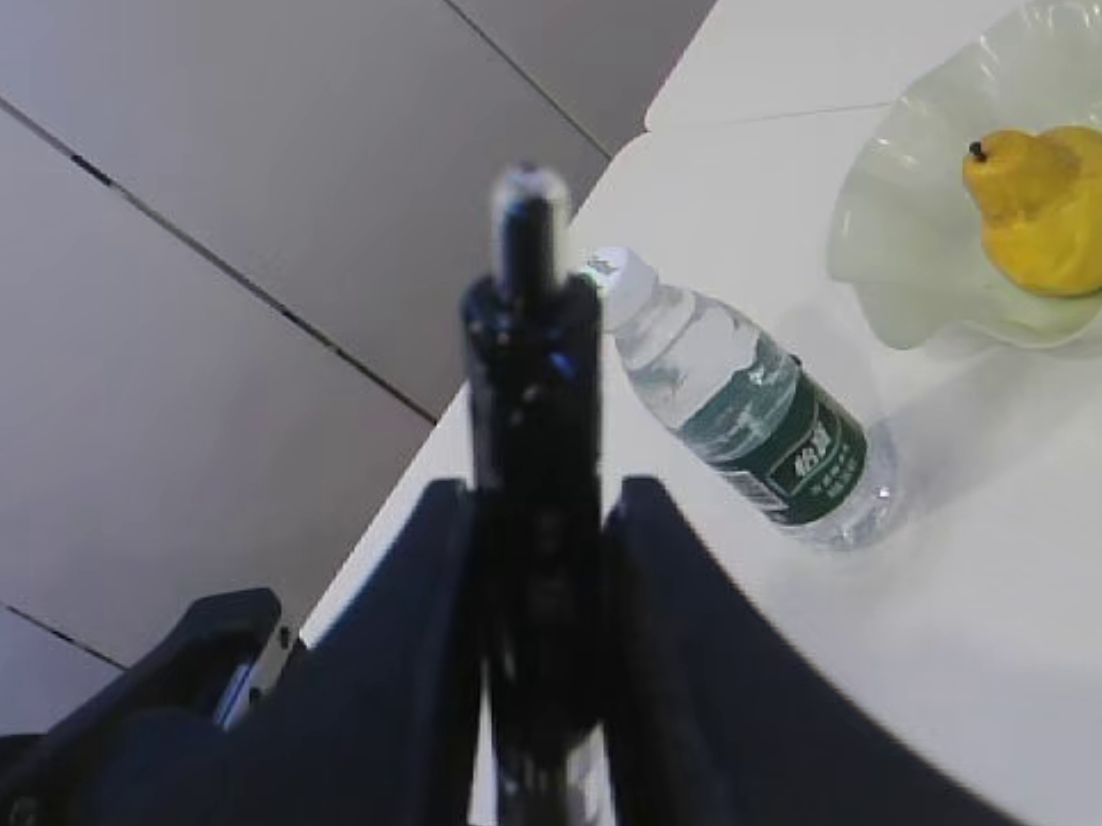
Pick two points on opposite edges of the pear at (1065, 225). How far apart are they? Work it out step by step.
Physical size: about 7.3 cm
Opposite edges: (1059, 129), (1070, 298)
Size in the image = sqrt((1070 - 1059)^2 + (298 - 129)^2) = 169 px
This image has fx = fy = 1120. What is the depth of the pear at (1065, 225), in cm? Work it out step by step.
Distance from the camera = focal length * physical size / size in the image = 1120 * 7.3 / 169 = 48.4 cm
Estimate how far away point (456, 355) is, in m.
1.244
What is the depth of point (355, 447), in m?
1.202
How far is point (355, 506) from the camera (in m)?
1.211
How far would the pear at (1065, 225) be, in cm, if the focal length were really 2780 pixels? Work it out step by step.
Distance from the camera = focal length * physical size / size in the image = 2780 * 7.3 / 169 = 120.1 cm
